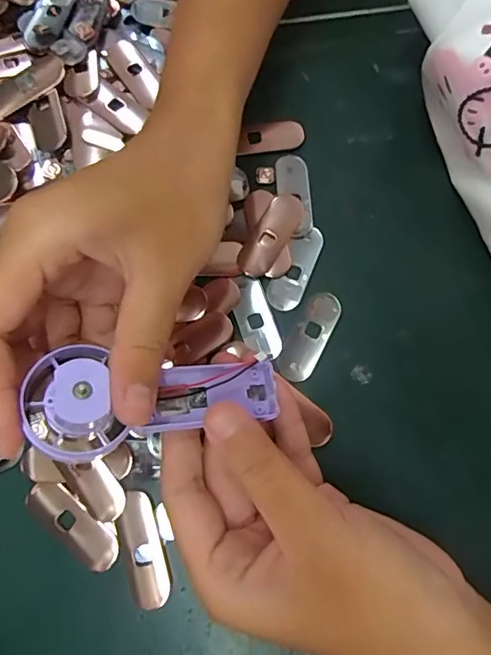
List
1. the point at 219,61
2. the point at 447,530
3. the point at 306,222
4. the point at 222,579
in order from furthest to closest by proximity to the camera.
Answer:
1. the point at 306,222
2. the point at 447,530
3. the point at 219,61
4. the point at 222,579

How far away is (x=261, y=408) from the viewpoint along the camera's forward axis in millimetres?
209

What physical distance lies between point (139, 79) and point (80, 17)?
0.180 feet

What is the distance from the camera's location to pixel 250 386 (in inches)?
8.41

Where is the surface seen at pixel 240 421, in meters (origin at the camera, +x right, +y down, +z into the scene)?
(-0.002, 0.034, 0.188)

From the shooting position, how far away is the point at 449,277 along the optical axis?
276mm

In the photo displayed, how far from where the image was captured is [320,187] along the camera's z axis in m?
0.29

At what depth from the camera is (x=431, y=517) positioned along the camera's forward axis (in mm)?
253

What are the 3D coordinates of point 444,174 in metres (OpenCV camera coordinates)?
(0.112, -0.087, 0.288)

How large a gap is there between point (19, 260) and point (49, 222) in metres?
0.01

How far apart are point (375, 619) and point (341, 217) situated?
7.60 inches

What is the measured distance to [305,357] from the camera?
26.4 cm

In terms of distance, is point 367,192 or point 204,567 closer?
point 204,567

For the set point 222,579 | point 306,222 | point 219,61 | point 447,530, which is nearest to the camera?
point 222,579

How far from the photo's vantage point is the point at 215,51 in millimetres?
216

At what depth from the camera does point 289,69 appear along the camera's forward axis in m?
0.31

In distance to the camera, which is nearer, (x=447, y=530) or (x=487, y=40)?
(x=487, y=40)

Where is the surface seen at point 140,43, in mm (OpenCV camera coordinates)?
(-60, -163, 294)

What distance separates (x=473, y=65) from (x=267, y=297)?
0.471 ft

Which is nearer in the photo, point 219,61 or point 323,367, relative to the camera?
point 219,61

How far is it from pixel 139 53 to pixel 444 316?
0.22m

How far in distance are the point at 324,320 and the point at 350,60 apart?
16.8 cm

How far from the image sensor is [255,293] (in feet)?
0.90
